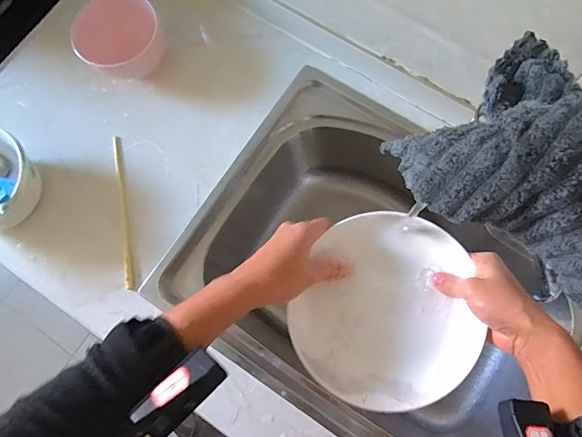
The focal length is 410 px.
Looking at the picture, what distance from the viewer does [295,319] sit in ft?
1.47

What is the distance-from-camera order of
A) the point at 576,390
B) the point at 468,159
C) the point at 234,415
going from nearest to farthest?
the point at 468,159, the point at 576,390, the point at 234,415

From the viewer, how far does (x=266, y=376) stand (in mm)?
551

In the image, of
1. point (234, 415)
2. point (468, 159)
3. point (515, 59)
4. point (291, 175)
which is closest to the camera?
point (468, 159)

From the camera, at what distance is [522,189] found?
0.23 metres

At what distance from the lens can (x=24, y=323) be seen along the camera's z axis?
1.43 m

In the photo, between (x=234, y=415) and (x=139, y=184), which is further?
(x=139, y=184)

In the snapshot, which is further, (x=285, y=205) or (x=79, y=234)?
(x=285, y=205)

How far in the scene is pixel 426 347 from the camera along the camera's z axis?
0.41 metres

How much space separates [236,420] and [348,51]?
55.2cm

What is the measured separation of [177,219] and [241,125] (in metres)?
0.17

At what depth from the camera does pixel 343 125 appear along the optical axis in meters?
0.63

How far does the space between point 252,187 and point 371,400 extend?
1.196 ft

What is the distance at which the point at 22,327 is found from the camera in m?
1.42

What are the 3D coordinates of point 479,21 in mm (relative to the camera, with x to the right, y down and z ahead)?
(198, -207, 415)

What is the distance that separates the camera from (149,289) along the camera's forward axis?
59.8 cm

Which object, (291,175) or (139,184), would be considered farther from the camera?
(291,175)

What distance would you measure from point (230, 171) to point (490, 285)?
0.40 meters

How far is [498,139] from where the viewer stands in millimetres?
238

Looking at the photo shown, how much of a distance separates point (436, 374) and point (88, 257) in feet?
1.63

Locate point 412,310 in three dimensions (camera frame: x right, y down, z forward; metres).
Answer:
(0.131, 0.099, 0.434)

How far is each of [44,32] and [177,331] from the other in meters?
0.62

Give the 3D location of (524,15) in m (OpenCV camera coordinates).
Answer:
(0.225, -0.197, 0.378)
